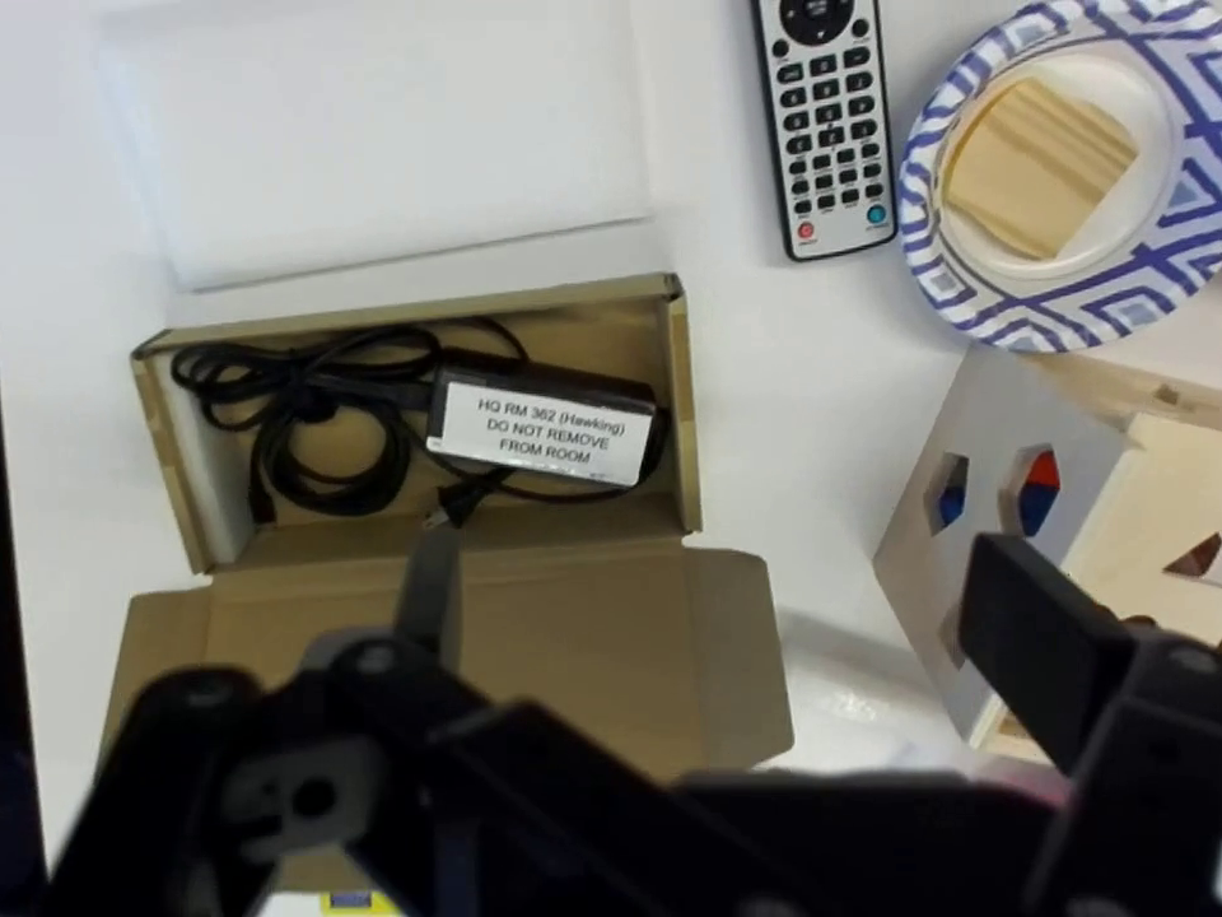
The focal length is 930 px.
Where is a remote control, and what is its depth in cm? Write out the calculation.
Position in the image: (829, 116)
Opposite edges: (771, 132), (886, 118)
Apparent size = sqrt((886 - 771)^2 + (132 - 118)^2) = 116 px
Physical size ≈ 4.9 cm
Depth = focal length * physical size / apparent size = 930 * 4.9 / 116 = 39.3 cm
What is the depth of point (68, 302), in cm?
47.4
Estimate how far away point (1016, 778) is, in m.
0.536
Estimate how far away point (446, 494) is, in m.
0.488
